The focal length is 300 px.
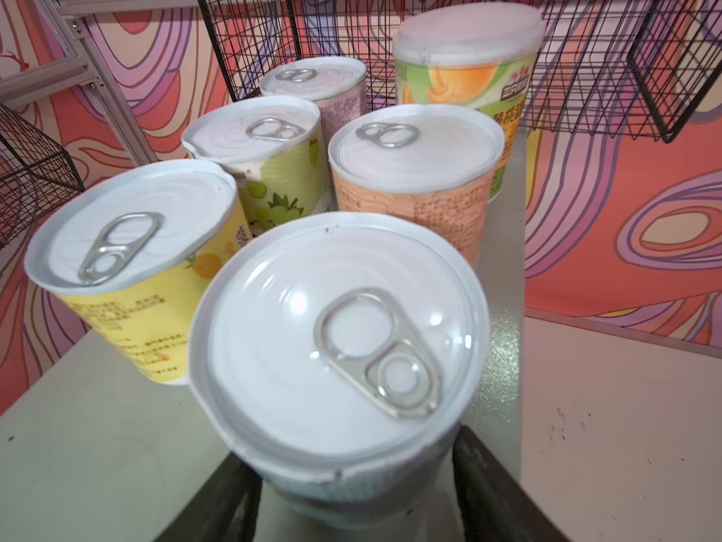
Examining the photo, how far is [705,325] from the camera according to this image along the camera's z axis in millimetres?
502

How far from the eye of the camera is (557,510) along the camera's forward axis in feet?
1.23

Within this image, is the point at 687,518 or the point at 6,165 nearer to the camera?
the point at 687,518

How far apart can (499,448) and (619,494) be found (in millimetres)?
429

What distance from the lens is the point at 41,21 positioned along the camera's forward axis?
0.47 m

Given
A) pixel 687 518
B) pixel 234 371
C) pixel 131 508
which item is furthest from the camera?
pixel 687 518

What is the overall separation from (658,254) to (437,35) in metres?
0.51

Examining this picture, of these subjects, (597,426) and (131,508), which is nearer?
(131,508)

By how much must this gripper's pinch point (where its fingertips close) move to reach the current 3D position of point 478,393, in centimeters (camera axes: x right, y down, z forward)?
(5.1, -0.4, 3.0)

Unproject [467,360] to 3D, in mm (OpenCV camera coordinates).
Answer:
(24, 19, 69)

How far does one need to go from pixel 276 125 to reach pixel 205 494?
155mm

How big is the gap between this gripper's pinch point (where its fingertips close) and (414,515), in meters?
0.03

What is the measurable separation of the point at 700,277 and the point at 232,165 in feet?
2.10

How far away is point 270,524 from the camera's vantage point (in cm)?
10.0

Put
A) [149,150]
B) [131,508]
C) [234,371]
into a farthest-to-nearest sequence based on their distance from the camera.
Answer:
[149,150] > [131,508] > [234,371]

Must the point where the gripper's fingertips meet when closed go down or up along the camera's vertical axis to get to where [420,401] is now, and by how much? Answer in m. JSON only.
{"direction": "up", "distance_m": 0.024}

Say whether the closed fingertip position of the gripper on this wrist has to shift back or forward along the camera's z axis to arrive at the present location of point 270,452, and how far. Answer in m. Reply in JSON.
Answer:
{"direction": "back", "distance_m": 0.032}

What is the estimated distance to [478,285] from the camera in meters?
0.08

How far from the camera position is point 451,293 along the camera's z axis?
8.1 cm

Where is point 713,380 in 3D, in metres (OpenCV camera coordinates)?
(0.521, 0.151, 0.467)

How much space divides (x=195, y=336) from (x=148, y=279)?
34mm

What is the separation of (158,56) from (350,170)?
596 millimetres

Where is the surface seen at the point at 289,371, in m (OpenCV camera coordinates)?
(-0.017, 0.023, 0.072)

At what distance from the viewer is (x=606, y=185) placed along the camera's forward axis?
1.380 ft

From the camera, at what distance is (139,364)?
4.81 inches

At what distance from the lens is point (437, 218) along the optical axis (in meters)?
0.12

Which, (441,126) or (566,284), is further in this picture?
(566,284)
